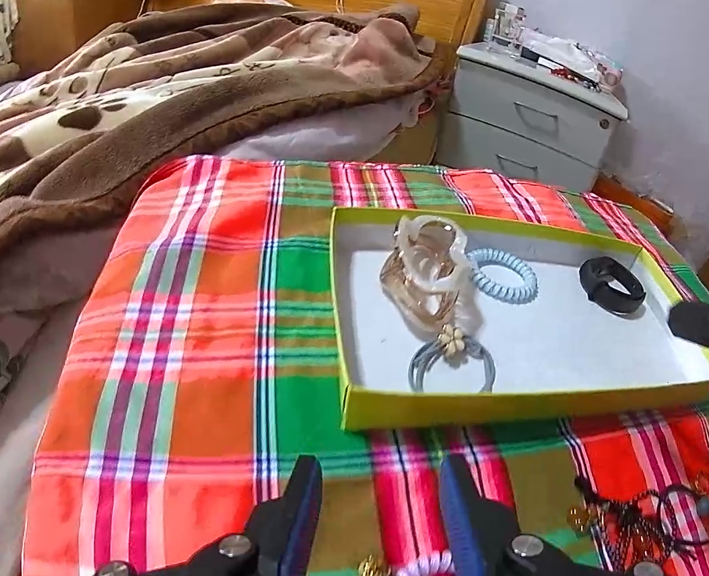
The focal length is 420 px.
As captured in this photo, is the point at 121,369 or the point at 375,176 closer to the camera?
the point at 121,369

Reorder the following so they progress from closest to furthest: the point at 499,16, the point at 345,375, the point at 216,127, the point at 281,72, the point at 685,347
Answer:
the point at 345,375
the point at 685,347
the point at 216,127
the point at 281,72
the point at 499,16

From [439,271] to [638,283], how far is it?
0.205m

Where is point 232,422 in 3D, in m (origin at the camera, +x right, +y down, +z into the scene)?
(-0.060, 0.063, 0.186)

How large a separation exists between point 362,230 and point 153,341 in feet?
0.514

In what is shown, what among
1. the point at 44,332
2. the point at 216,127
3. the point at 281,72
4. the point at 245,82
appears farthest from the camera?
the point at 281,72

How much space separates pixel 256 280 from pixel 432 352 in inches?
4.71

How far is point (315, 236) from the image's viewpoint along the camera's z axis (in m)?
0.306

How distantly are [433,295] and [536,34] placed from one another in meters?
1.077

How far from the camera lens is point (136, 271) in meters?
0.256

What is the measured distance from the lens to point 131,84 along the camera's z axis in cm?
75.2

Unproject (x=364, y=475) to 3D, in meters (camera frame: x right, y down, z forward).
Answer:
(0.004, 0.084, 0.173)

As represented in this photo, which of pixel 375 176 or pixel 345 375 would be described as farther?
pixel 375 176

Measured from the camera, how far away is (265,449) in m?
0.178

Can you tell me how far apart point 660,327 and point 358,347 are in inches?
10.37

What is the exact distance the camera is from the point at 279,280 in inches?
10.39

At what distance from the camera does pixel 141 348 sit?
0.699 ft

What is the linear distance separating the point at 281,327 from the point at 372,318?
2.14 inches

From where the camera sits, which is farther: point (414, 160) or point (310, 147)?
point (414, 160)

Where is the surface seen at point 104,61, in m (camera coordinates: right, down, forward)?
(-0.686, -0.658, 0.867)

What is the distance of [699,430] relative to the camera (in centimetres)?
20.7

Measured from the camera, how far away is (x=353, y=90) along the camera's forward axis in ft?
2.020

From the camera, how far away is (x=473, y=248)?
306 mm
